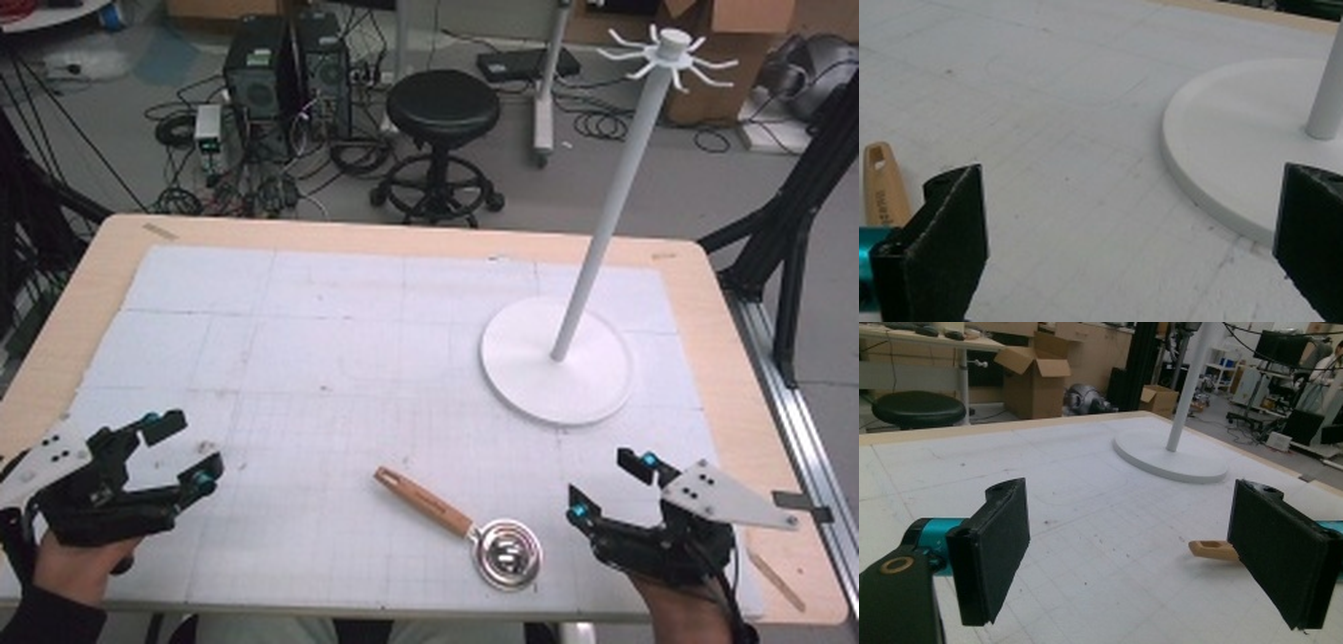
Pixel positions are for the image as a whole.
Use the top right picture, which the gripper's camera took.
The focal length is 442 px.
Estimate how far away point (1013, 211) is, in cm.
26.3
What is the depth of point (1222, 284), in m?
0.22
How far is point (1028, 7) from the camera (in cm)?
52.4
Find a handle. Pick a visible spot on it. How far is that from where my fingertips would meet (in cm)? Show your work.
Where the fingertips would meet: at (1120, 201), depth ≈ 11.2 cm
Handle: at (884, 195), depth ≈ 24.4 cm
Forward = object depth - fingertip depth = 24.4 - 11.2 = 13.2 cm
Right of the fingertips ≈ -12.1 cm
Down from the fingertips ≈ 0.5 cm
Straight-line distance = sqrt(forward^2 + right^2 + down^2) = sqrt(13.2^2 + (-12.1)^2 + 0.5^2) = 17.9 cm
